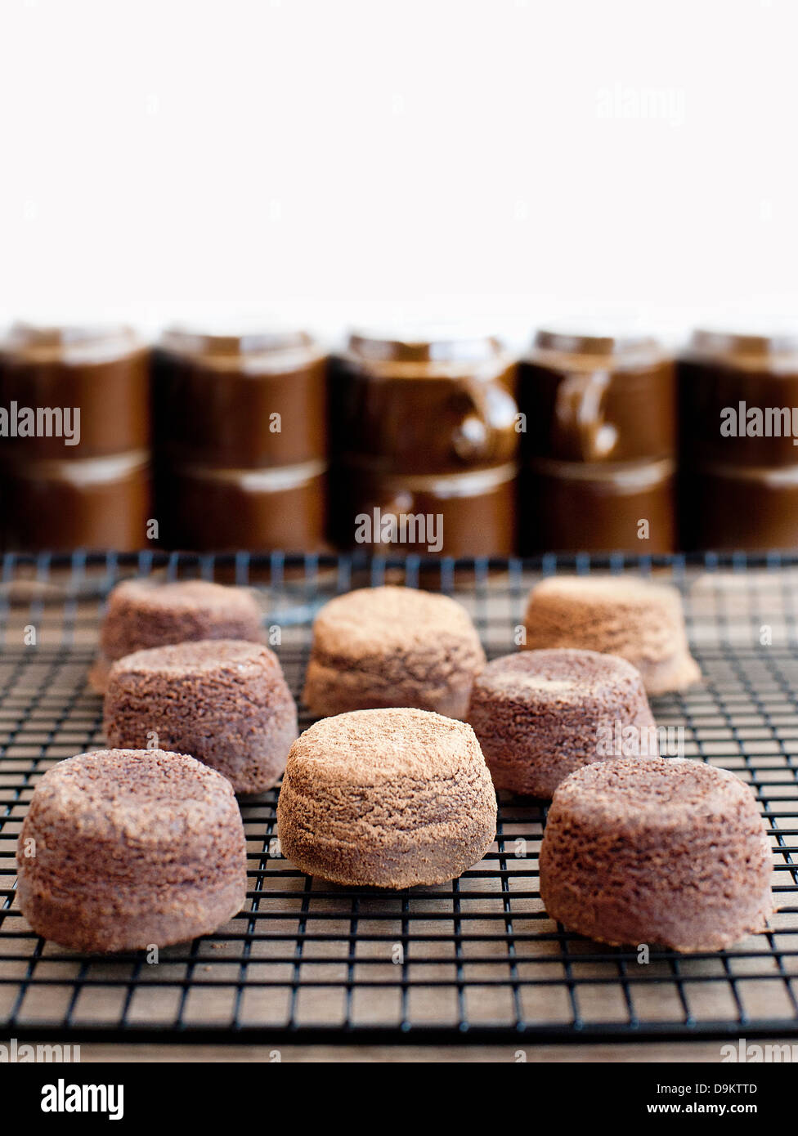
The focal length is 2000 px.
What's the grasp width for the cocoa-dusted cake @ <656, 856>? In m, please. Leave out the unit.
0.057
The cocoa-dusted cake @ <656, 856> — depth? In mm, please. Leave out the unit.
496
